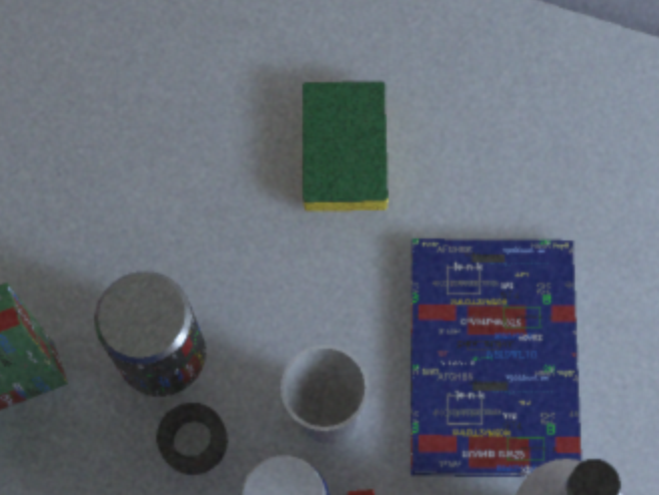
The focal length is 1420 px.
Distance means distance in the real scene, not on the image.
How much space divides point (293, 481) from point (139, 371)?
0.516 ft

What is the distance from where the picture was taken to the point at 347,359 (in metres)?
1.090

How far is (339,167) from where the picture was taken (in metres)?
1.207

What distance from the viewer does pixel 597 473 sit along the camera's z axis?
32.96 inches

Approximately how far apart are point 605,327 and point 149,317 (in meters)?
0.380

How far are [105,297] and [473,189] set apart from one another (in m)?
0.338

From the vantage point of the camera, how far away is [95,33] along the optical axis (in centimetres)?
128.8

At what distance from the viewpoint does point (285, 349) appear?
1182 mm

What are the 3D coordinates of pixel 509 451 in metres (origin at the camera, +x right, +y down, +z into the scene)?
(0.144, 0.163, 1.130)

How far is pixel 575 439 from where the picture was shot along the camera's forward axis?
44.55 inches

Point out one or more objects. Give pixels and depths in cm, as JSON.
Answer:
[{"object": "book", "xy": [493, 357], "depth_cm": 115.7}, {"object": "cup", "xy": [325, 391], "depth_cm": 116.4}]

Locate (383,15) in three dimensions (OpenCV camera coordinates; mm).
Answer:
(49, -209, 1286)

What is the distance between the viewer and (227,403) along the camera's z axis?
1167 millimetres

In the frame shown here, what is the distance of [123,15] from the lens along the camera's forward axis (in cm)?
129.4
